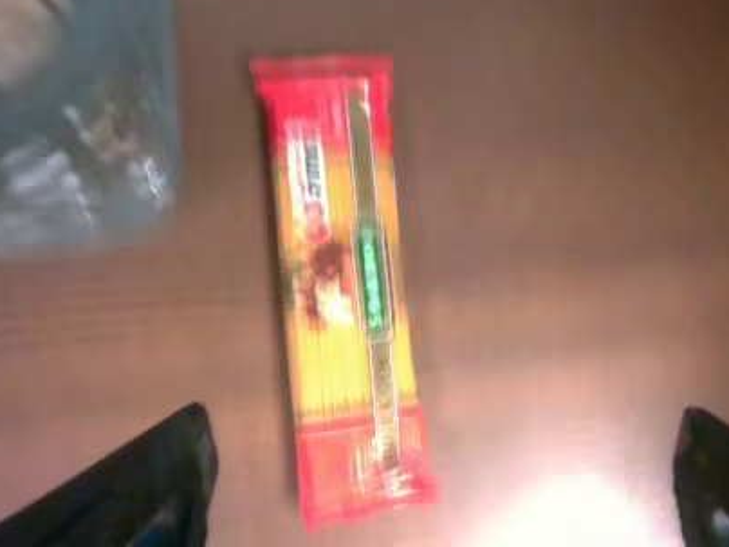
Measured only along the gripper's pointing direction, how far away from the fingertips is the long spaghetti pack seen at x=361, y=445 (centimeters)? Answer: 21.4 cm
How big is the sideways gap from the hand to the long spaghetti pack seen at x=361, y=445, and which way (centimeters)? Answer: 5.6 cm to the left
